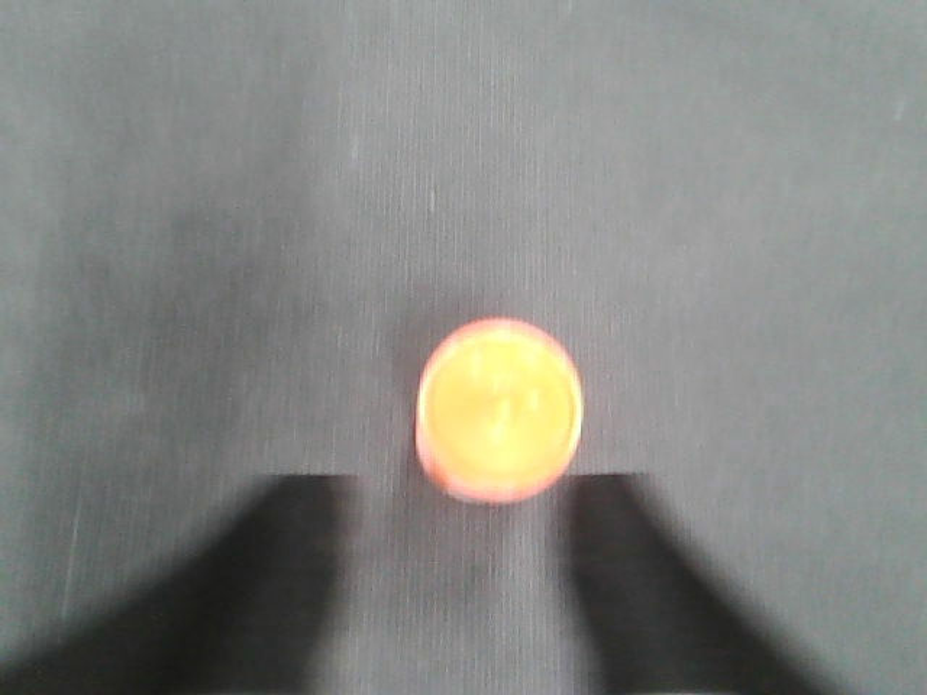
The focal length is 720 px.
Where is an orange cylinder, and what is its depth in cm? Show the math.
Pixel: (501, 409)
Opposite edges: (416, 409), (582, 409)
Size in the image = 582 − 416 = 166 px
Actual size ≈ 4.5 cm
Distance = focal length × actual size ÷ size in the image = 720 × 4.5 ÷ 166 = 19.5 cm
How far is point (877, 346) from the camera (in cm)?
27.6
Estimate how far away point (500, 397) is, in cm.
19.0
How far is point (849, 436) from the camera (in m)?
0.27
